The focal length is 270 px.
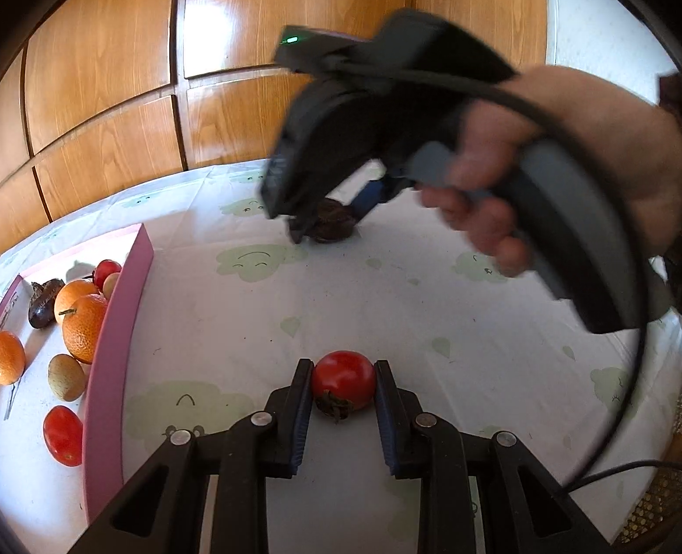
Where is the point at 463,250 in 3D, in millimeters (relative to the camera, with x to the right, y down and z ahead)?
(106, -24, 215)

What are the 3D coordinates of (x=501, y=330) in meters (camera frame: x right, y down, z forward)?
(0.102, 0.032, 0.146)

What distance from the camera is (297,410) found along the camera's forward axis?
0.078 meters

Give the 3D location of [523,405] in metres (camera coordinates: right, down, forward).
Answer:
(0.096, 0.065, 0.104)

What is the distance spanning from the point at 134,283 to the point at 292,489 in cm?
15.8

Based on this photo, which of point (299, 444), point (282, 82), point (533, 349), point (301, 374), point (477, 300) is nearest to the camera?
point (299, 444)

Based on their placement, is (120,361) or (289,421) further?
(120,361)

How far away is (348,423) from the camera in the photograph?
0.101 metres

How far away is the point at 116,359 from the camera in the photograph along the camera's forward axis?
0.097m

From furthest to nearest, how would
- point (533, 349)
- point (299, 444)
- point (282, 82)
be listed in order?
point (282, 82) > point (533, 349) > point (299, 444)

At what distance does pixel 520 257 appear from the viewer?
80 mm

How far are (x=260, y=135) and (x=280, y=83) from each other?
97 mm

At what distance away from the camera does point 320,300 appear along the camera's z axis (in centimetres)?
16.1

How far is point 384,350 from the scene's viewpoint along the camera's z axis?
0.440 feet

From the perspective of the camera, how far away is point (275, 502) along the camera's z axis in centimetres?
7.2

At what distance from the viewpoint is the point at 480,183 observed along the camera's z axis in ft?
0.256

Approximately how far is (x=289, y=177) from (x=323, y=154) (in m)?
0.020

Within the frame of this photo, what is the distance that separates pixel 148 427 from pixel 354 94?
159 millimetres

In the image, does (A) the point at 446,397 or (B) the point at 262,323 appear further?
(B) the point at 262,323

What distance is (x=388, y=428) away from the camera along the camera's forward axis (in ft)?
0.236

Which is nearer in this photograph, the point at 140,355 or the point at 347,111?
the point at 347,111

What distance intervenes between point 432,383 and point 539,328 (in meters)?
0.100

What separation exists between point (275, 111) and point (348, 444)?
45.5 centimetres
